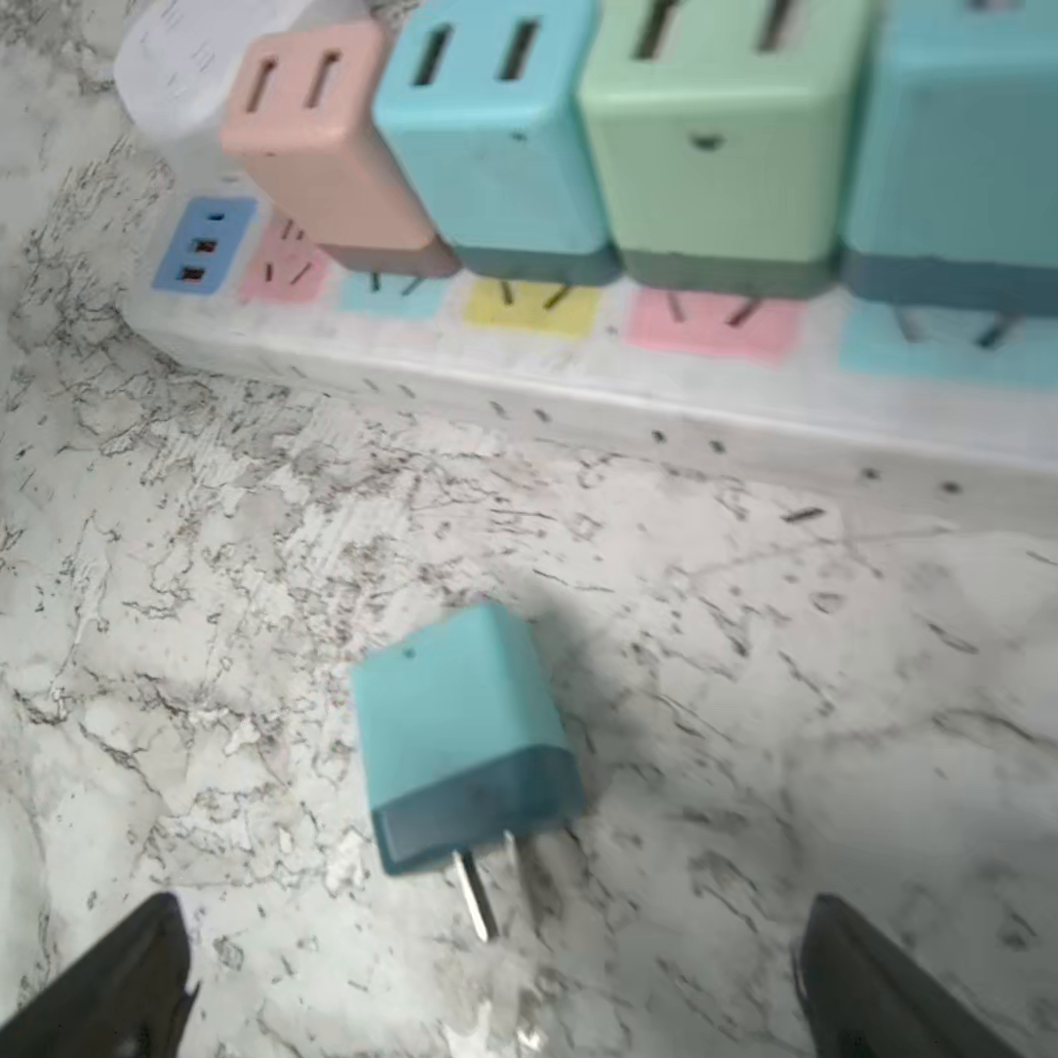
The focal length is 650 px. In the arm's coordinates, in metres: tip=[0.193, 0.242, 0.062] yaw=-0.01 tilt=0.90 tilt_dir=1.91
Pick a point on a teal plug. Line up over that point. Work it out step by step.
Teal plug: pixel (489, 132)
Spot straight below the gripper: (604, 908)
Offset right in the image ≈ 0.006 m, after correcting for the viewing angle (in raw pixels, the point is left of the landing spot)
Offset up in the image ≈ 0.122 m
Image right, in the arm's axes = (cos(yaw), sin(yaw)) = (cos(-0.01), sin(-0.01)) = (1.000, -0.010)
Image up, in the arm's axes = (-sin(yaw), cos(yaw)) = (0.010, 1.000)
Move = offset right * image right + offset up * image up = 0.006 * (1.000, -0.010) + 0.122 * (0.010, 1.000) = (0.007, 0.122) m
Goal = tip + move = (0.193, 0.242) + (0.007, 0.122) = (0.200, 0.364) m
Length of the move = sqrt(0.007^2 + 0.122^2) = 0.122 m
Lined up before moving (within 0.02 m)? 0.122 >= 0.02, so no
